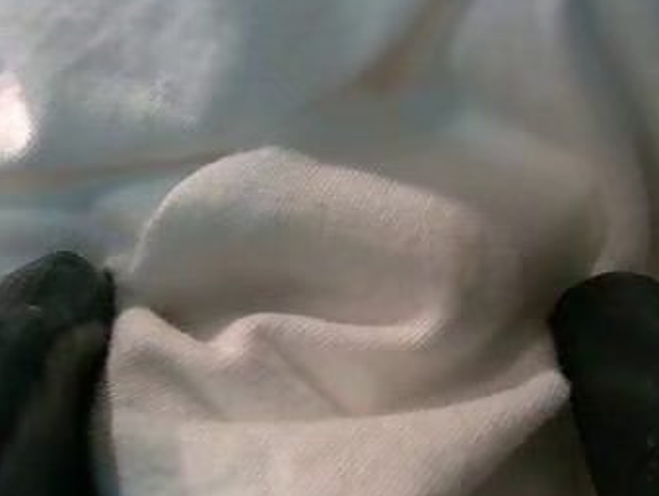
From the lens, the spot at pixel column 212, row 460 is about 7.6 centimetres away.
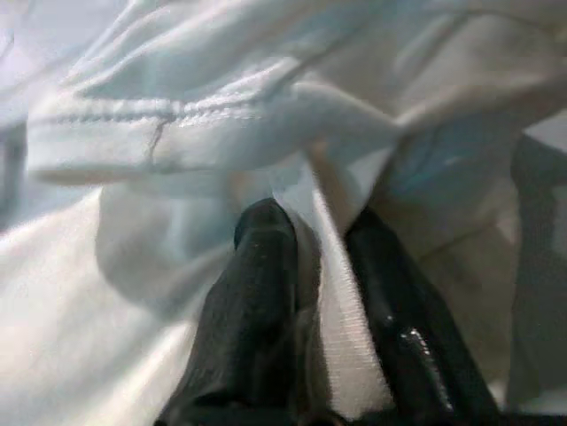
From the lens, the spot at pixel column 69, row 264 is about 9.6 centimetres away.
